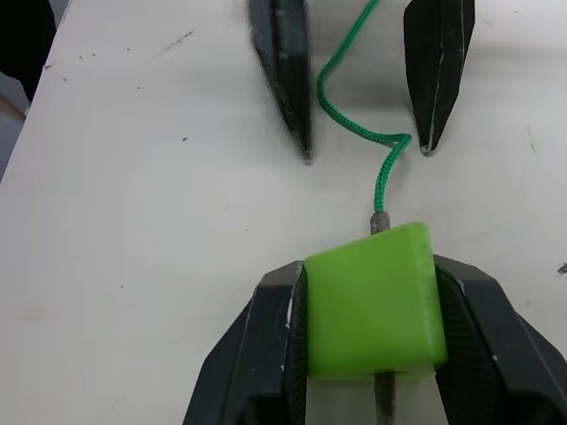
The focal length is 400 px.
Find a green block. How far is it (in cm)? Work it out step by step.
Pixel: (374, 316)
Edges: (368, 237), (378, 370)
Size in pixels = sqrt((378 - 368)**2 + (370 - 237)**2) = 133 px
Real size ~ 2.8 cm
Distance = focal length * real size / size in pixels = 400 * 2.8 / 133 = 8.4 cm
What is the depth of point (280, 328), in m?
0.07
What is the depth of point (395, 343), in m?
0.07
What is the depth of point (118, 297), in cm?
10.2
